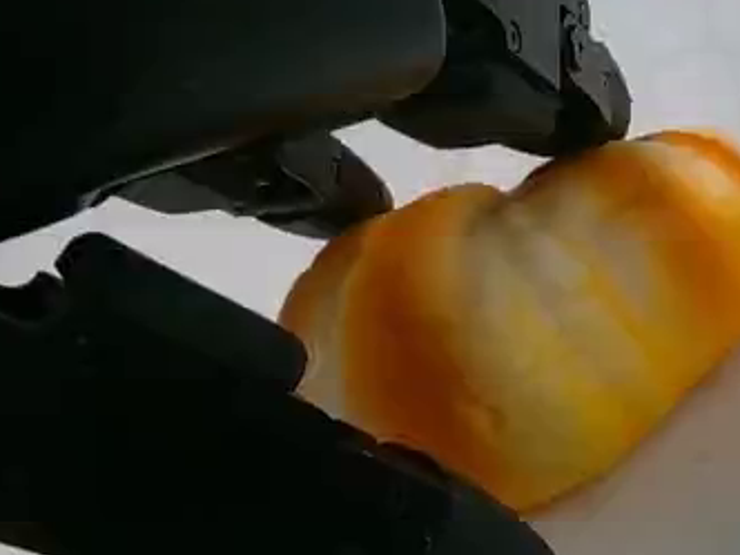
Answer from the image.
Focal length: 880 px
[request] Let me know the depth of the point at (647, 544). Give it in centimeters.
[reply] 13.9 cm
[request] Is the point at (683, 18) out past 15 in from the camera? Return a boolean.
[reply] false
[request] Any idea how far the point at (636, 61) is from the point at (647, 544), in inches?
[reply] 7.9 in
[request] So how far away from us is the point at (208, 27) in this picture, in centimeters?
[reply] 7.0 cm
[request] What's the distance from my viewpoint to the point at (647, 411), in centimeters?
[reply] 14.5 cm
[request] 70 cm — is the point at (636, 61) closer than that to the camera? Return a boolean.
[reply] true
